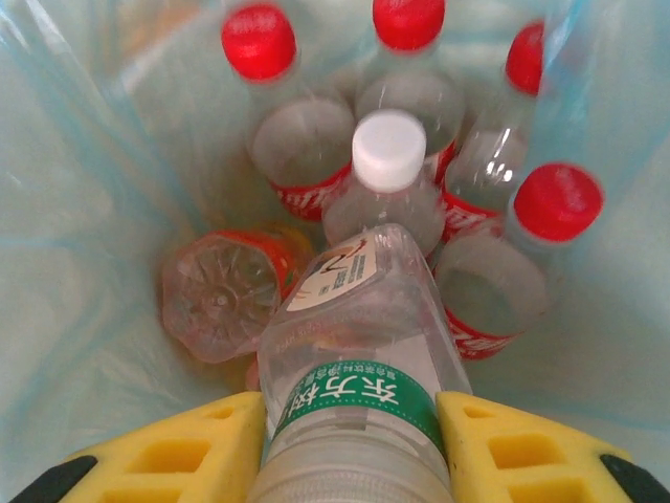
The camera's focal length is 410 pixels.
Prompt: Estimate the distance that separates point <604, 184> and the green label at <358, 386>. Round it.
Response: It's about 6 inches.

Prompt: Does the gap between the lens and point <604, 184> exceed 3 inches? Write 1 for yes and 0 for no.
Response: 1

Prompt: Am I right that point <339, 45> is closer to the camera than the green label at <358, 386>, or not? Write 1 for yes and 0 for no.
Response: 0

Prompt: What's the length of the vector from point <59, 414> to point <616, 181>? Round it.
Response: Best guess: 9 inches.

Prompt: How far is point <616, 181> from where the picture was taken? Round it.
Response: 7 inches.

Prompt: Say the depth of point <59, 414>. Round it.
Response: Estimated at 5 inches.

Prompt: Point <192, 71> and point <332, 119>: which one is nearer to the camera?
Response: Point <192, 71> is nearer.

